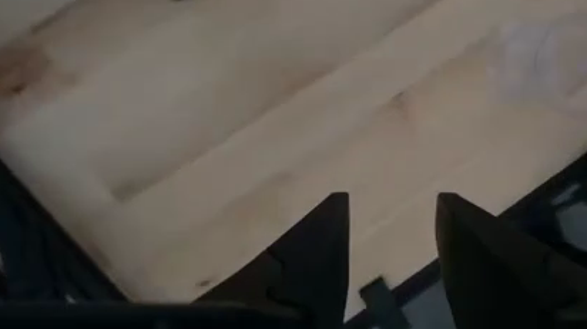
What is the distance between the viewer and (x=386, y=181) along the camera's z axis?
390 mm

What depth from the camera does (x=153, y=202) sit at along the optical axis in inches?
14.82

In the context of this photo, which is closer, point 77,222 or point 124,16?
point 124,16

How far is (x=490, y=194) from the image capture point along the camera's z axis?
0.402 meters

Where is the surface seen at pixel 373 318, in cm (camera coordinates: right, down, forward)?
(7.4, 14.0, 42.2)

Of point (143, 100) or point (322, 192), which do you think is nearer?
point (143, 100)

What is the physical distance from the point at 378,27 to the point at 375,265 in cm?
20.6

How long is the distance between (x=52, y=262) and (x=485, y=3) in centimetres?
38.6

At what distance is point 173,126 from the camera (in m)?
0.362

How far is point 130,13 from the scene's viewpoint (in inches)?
13.31

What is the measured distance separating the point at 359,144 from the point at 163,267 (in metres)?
0.187

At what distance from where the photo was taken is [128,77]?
350 mm

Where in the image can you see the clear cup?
(563, 63)

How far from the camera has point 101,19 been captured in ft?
1.108

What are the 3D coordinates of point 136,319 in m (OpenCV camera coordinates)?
(-0.012, 0.012, 0.037)

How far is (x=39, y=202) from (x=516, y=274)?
36.9 cm

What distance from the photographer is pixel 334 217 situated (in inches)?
3.49

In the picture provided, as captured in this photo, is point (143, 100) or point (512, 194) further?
point (512, 194)
